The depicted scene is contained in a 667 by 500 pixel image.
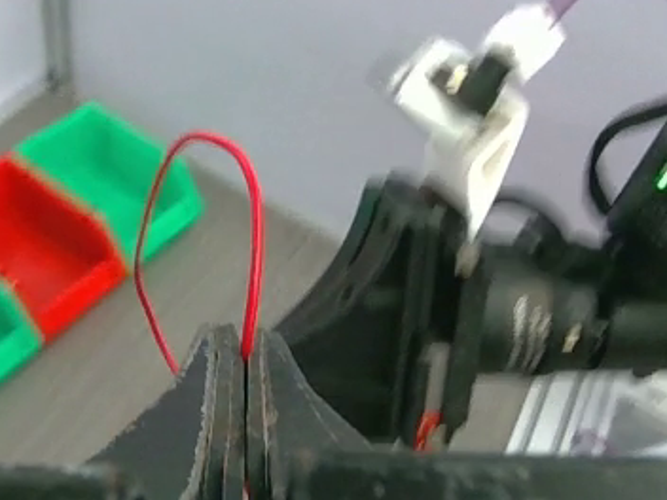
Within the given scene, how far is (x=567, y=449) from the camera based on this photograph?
2.536 ft

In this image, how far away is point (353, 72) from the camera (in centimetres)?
80.0

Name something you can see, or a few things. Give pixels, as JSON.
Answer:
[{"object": "red cable", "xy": [254, 218]}]

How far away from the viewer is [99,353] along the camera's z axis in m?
0.723

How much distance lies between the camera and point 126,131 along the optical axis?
32.45 inches

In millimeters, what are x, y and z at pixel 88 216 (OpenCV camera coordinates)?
(-249, -34, 735)

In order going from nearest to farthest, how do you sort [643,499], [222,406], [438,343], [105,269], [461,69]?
1. [643,499]
2. [222,406]
3. [461,69]
4. [438,343]
5. [105,269]

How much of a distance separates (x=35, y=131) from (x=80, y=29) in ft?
0.501

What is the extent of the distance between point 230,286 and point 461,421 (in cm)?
54.4

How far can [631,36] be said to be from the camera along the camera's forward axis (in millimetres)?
651

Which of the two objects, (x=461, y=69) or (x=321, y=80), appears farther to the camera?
(x=321, y=80)

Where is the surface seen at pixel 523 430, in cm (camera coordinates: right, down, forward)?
(19.2, 18.4, 77.9)

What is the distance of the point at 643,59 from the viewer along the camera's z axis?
65.9cm

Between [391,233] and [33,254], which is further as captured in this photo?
[33,254]

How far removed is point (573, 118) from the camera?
72.3cm

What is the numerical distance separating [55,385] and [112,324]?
0.087m

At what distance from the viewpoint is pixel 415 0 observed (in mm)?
715

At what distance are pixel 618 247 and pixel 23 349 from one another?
0.554m
